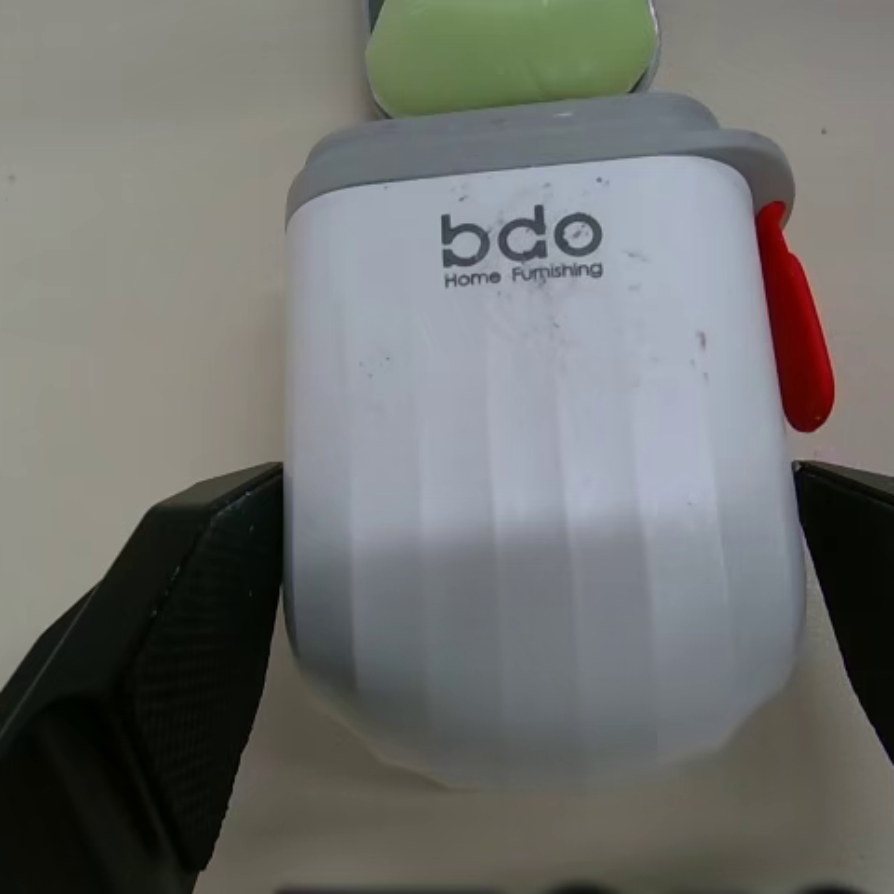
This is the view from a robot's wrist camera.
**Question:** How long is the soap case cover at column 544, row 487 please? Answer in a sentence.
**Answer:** In real life, the soap case cover at column 544, row 487 is about 0.081 meters long.

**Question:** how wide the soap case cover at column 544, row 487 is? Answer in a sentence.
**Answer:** To fit around the soap case cover at column 544, row 487, the fingers should spread 0.058 meters.

